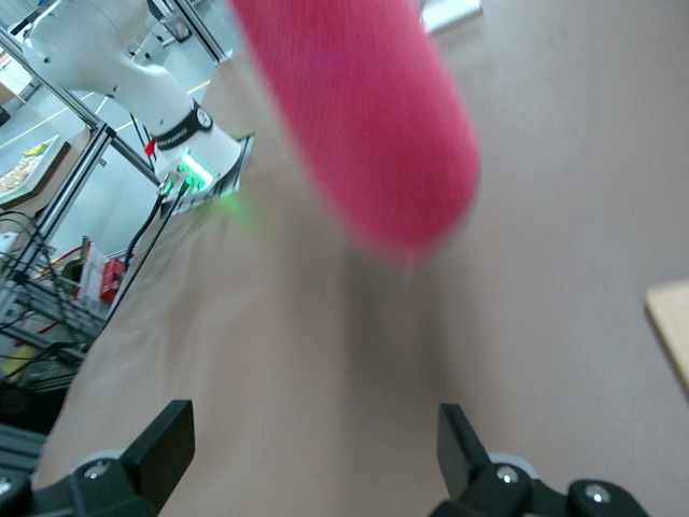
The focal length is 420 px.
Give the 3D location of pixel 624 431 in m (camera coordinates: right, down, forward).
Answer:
(0.235, 0.145, 0.349)

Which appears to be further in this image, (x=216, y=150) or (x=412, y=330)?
(x=216, y=150)

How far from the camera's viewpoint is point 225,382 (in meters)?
0.574

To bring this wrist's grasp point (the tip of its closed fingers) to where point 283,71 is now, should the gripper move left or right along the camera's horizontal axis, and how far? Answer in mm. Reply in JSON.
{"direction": "left", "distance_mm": 24}

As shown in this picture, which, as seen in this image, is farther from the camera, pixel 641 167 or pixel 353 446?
pixel 641 167

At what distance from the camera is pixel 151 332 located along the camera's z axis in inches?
28.10

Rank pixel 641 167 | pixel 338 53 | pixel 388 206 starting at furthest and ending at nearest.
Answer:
1. pixel 641 167
2. pixel 388 206
3. pixel 338 53

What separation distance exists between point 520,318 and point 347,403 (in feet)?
0.702

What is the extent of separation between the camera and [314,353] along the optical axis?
53.6cm

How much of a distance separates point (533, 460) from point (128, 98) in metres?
0.771

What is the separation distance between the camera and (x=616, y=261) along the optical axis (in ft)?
1.422

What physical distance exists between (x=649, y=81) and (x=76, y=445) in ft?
3.200

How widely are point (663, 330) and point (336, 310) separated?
35.4cm

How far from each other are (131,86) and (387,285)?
533 millimetres

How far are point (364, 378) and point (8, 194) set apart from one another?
1.623 metres

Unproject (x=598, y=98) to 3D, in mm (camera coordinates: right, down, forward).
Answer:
(347, -224, 571)

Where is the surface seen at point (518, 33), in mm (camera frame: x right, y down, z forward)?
(305, -404, 737)

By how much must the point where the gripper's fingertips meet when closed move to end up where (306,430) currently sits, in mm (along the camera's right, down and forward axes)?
(-36, 137, 316)

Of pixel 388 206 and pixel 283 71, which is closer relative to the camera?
pixel 283 71

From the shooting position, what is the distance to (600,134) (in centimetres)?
53.5

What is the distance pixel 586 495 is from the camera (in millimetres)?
95

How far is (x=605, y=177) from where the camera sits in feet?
1.626

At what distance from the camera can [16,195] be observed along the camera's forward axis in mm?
1464

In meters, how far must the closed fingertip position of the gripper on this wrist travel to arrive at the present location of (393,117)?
0.155

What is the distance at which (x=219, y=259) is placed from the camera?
2.445 ft

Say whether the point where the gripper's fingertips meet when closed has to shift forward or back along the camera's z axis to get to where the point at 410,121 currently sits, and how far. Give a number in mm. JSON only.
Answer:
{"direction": "forward", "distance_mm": 64}

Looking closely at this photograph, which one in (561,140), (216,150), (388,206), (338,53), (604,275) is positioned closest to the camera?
(338,53)
